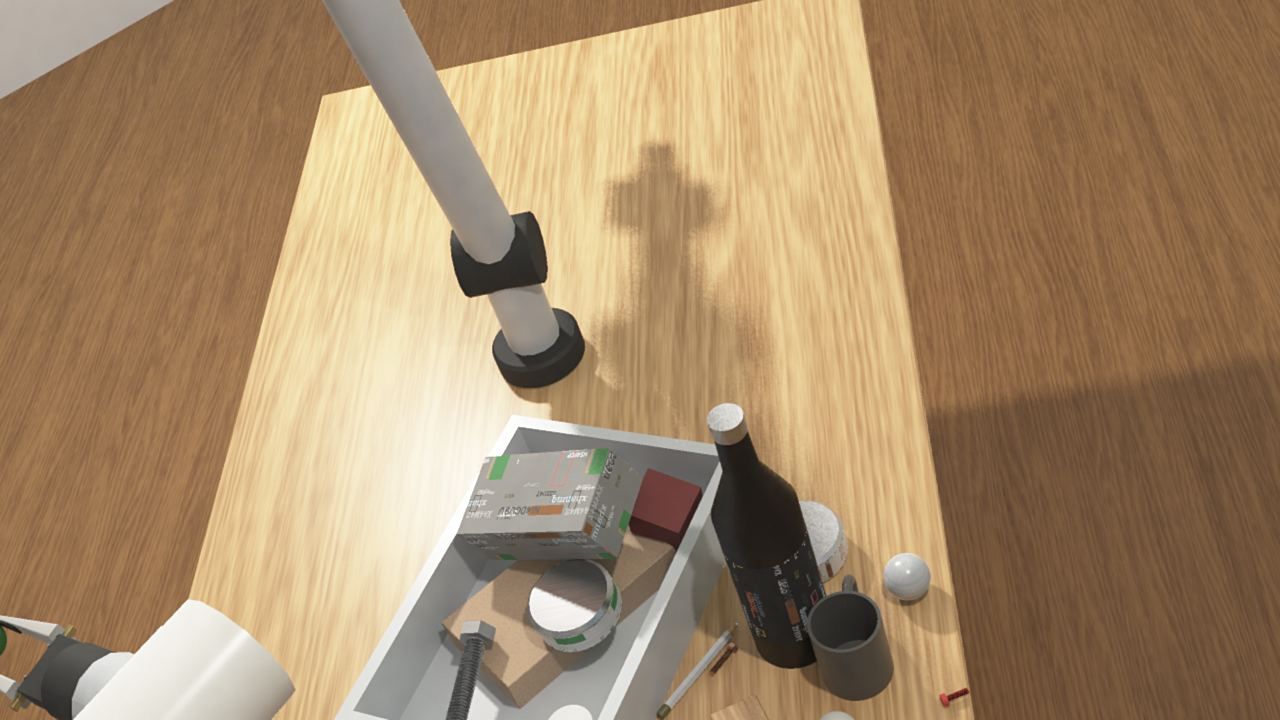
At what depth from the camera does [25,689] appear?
4.756 feet

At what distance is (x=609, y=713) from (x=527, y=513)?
0.217 meters

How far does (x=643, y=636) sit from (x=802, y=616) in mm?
144

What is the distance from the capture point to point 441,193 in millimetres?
1604

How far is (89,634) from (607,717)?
66.66 inches

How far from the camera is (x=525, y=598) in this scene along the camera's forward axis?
1.545 meters

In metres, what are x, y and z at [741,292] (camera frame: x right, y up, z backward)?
(0.117, 0.078, -1.837)

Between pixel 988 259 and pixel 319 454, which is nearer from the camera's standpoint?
pixel 319 454

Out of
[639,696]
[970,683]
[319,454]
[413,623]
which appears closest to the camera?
[639,696]

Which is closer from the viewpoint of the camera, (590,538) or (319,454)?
(590,538)

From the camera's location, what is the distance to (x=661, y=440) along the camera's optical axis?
5.245 ft

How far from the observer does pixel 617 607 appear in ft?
4.863

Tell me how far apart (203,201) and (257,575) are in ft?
6.976

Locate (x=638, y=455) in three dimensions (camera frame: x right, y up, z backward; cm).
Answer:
(-0.2, -9.7, -161.8)

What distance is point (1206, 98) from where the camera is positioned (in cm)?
302.9

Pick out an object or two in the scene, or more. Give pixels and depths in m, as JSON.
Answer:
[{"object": "block", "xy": [664, 507], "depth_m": 1.531}, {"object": "pencil", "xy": [695, 673], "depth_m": 1.472}]

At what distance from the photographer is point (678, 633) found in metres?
1.483

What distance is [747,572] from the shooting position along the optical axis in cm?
136.6
